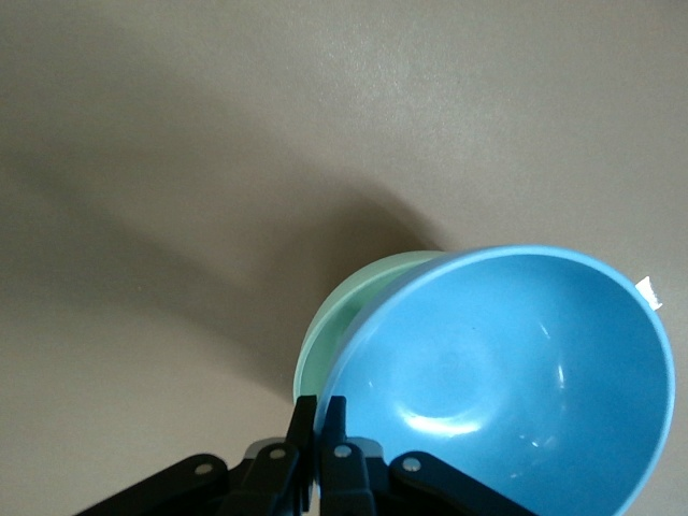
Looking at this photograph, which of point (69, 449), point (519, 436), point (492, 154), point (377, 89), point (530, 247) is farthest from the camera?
point (69, 449)

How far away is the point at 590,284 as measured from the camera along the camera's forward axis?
0.142 m

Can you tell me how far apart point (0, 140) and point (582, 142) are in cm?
29.3

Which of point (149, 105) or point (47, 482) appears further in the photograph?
point (47, 482)

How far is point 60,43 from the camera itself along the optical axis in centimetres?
17.7

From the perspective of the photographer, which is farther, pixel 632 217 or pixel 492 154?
pixel 632 217

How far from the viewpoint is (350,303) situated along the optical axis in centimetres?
18.2

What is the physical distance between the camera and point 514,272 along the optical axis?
0.509 ft

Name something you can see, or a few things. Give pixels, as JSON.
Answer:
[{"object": "pale green bowl", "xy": [342, 315]}]

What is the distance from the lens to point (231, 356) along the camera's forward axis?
0.245 m

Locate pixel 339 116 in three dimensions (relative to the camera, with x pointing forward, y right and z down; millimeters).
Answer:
(207, -4, -73)

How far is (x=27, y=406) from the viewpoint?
235mm

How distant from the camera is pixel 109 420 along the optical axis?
9.72 inches

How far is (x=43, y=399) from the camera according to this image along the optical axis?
235 millimetres

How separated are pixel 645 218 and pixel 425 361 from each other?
0.189 meters

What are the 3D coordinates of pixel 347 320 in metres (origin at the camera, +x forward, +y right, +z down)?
(0.184, 0.000, 0.026)

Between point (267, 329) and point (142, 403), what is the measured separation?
88 millimetres
